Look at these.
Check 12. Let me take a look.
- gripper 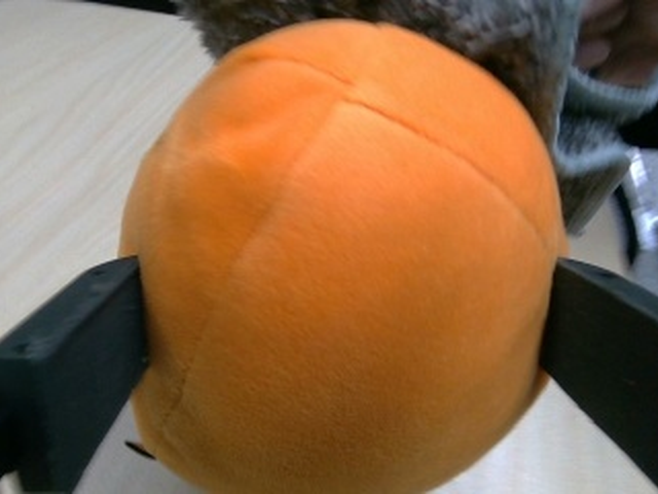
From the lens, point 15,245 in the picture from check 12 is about 0.21 m away.
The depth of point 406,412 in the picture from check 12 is 0.07 m.
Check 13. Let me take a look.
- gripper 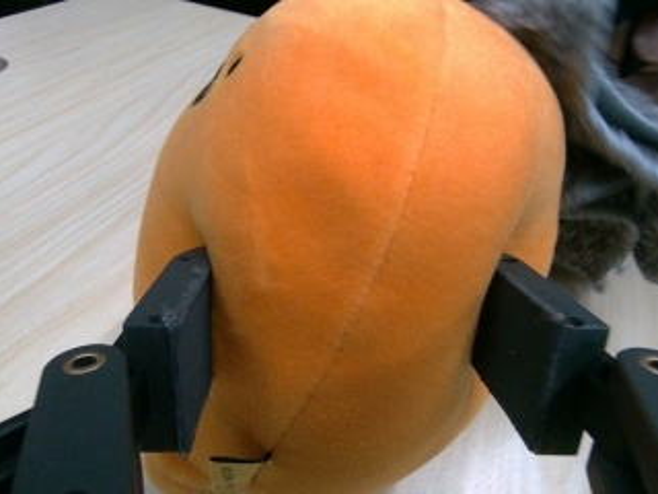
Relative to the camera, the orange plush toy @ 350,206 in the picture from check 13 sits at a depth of 0.07 m.
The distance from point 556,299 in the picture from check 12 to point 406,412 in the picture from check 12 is 0.04 m.
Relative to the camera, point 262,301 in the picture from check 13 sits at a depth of 0.08 m.
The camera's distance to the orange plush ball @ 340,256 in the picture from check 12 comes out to 0.06 m.
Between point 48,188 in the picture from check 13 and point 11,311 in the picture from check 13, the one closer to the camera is point 11,311 in the picture from check 13.
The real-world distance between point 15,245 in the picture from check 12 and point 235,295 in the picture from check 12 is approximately 0.20 m.
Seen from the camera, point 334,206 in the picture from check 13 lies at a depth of 0.07 m.
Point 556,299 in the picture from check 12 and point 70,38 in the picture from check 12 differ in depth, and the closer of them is point 556,299 in the picture from check 12.
